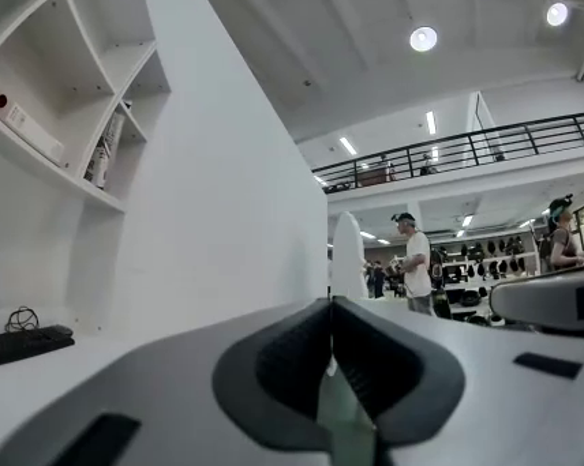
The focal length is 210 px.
Prompt: Of the spot at (419, 177) and the spot at (236, 181), which sits deeper in the scene?
Response: the spot at (419, 177)

Prompt: Would the spot at (393, 196) be farther from the viewpoint than the spot at (171, 68)? Reply YES or NO.
Response: YES

Prompt: Less than 0.7 meters from the camera: is that where the spot at (223, 56) is? Reply YES or NO.
Response: NO

Prompt: Where along the depth axis is the spot at (299, 175), counting from the camera?
Response: about 2.09 meters

Prompt: Depth reading at the spot at (284, 175)?
Response: about 1.84 meters

Prompt: How far does the spot at (419, 177) sit from the spot at (299, 175)?
Response: about 2.77 meters

